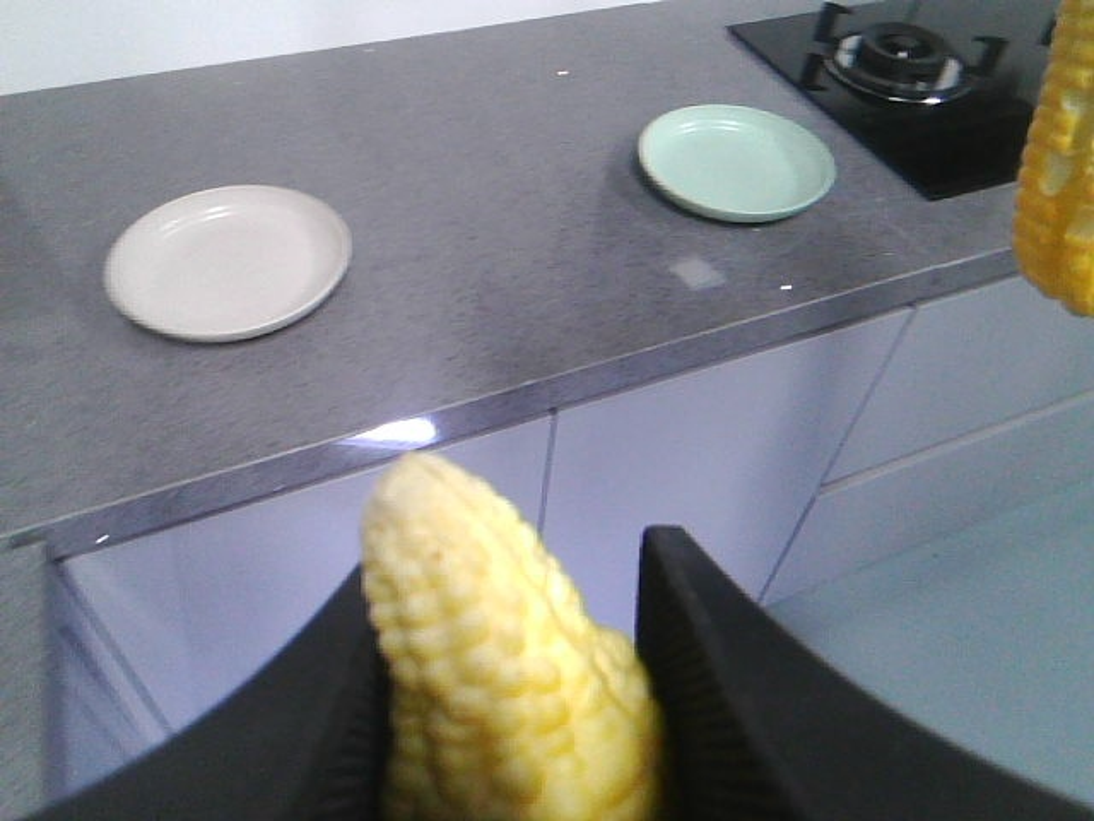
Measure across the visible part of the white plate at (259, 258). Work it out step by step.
True span ≈ 20.3 cm
Edges: (105, 284), (351, 243)
Span in pixels = √((351 - 105)² + (284 - 243)²) = 249 px
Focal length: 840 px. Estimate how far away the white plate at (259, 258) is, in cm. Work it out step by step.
Depth = focal length · true span / span in pixels = 840 · 20.3 / 249 = 68.5 cm
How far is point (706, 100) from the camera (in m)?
1.007
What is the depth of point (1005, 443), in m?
1.254
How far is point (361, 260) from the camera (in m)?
0.777
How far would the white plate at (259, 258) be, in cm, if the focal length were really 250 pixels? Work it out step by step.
Depth = focal length · true span / span in pixels = 250 · 20.3 / 249 = 20.4 cm
